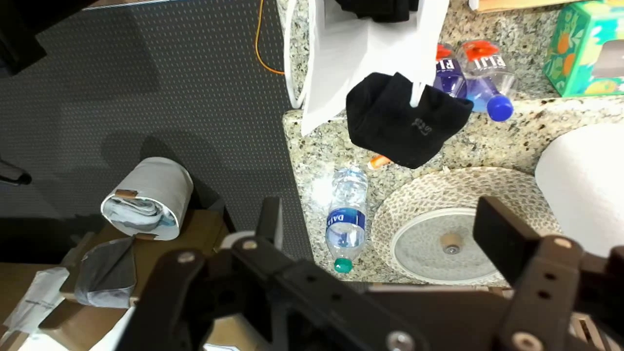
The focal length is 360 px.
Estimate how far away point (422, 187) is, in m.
0.665
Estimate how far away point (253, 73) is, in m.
1.629
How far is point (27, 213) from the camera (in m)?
2.582
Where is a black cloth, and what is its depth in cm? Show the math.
Position in the image: (401, 130)
Endpoints: (346, 98), (448, 138)
Size in pixels = sqrt((448 - 346)^2 + (138 - 98)^2) = 110 px
Physical size ≈ 9.7 cm
Depth = focal length * physical size / size in pixels = 360 * 9.7 / 110 = 31.7 cm
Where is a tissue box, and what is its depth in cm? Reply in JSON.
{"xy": [583, 67], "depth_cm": 51.0}
